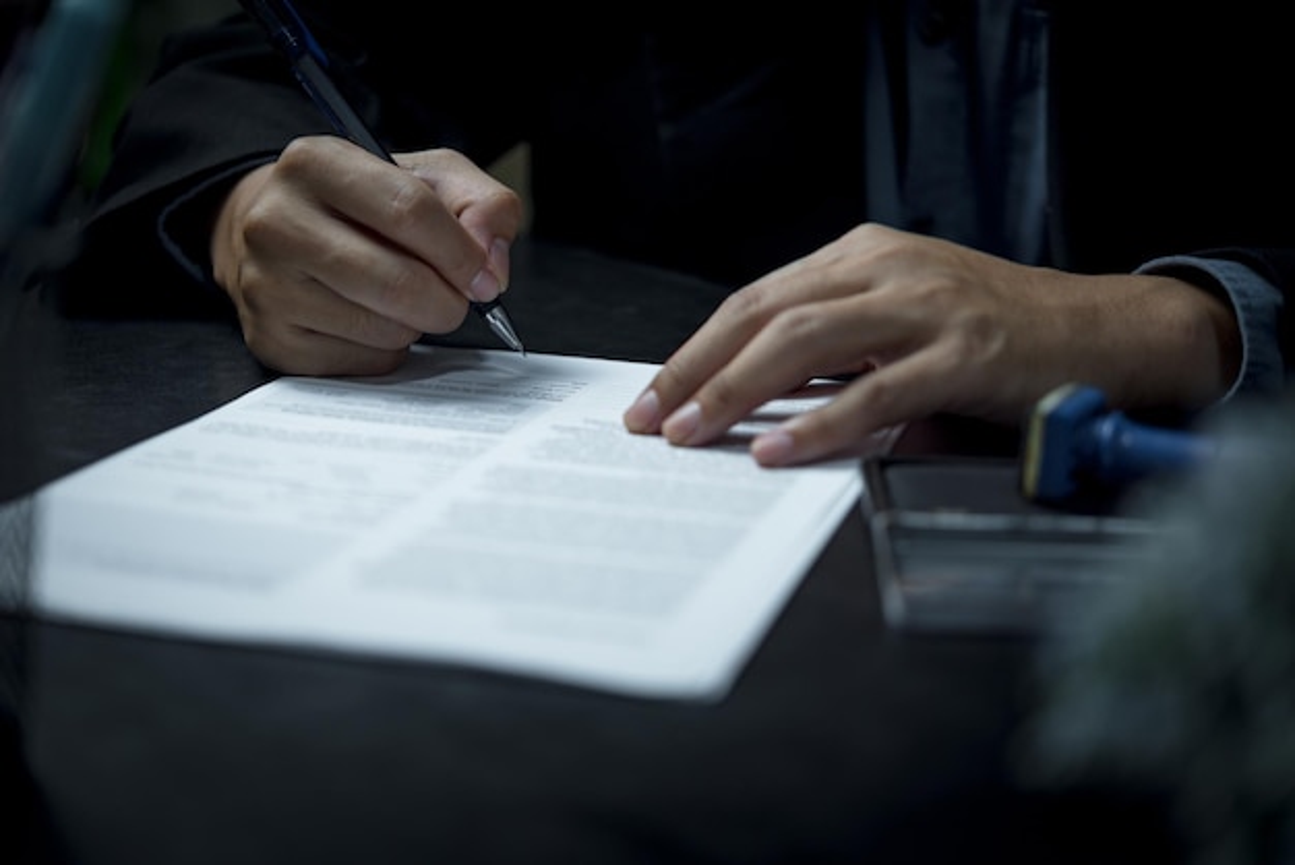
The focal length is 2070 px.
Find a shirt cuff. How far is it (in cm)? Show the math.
Pixel: (1248, 315)
Edges: (1194, 255), (1283, 385)
Size in pixels = √((1283 - 1194)² + (385 - 255)²) = 158 px
Physical size ≈ 5.9 cm
Distance from the camera = focal length · physical size / size in pixels = 2070 · 5.9 / 158 = 77.3 cm
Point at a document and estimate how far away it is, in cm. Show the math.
Pixel: (449, 526)
Edges: (40, 520), (828, 532)
Size in pixels = √((828 - 40)² + (532 - 520)²) = 788 px
Physical size ≈ 23.8 cm
Distance from the camera = focal length · physical size / size in pixels = 2070 · 23.8 / 788 = 62.5 cm
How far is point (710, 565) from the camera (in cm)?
60.7
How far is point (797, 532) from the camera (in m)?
0.634
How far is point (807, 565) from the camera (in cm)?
61.5
